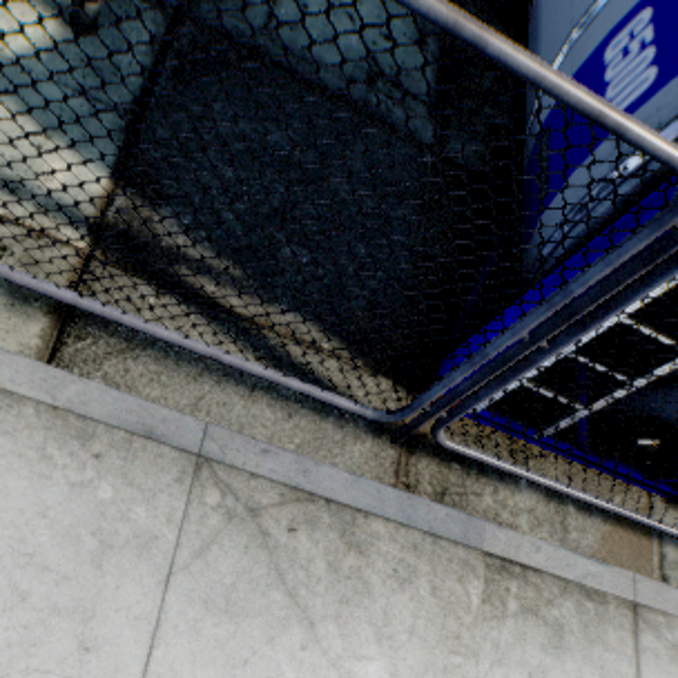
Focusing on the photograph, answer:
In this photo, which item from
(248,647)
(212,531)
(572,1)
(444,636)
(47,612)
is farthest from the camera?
(572,1)

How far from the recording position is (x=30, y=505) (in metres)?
3.02

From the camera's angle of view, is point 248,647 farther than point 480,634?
No

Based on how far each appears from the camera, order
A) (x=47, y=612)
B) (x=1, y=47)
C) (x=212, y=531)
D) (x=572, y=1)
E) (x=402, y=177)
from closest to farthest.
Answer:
(x=47, y=612), (x=212, y=531), (x=1, y=47), (x=572, y=1), (x=402, y=177)

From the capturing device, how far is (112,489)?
323cm

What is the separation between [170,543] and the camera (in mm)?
3225

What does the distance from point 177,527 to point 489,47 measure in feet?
7.64

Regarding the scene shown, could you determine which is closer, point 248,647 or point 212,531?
point 248,647

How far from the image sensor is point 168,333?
3.58 meters

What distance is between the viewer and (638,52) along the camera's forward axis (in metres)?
3.90

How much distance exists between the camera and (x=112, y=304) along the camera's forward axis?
11.3ft

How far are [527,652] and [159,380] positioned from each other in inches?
99.8

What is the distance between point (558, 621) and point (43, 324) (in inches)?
130

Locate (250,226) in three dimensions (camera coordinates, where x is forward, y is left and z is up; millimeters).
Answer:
(4434, 539, 626)

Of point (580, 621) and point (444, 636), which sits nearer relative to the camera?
point (444, 636)

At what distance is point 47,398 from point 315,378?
1325 millimetres

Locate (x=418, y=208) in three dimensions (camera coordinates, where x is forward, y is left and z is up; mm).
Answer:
(5236, -530, 842)

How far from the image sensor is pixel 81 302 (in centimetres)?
344

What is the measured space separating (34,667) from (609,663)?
3.25m

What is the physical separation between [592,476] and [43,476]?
3.47m

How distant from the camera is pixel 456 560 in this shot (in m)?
3.93

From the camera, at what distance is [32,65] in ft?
14.0

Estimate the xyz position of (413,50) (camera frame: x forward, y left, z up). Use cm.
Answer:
(611, -55, 216)
